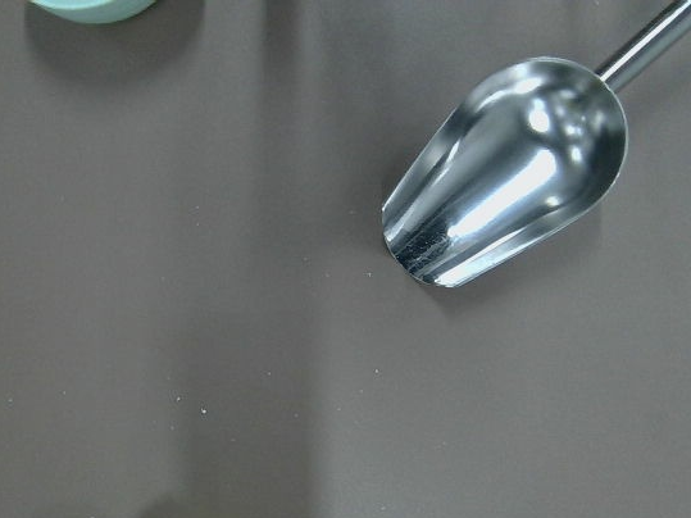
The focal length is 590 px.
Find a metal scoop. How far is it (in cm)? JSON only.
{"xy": [530, 153], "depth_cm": 35.3}
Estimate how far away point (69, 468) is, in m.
0.410
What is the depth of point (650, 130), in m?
0.366
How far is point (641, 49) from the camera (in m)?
0.329
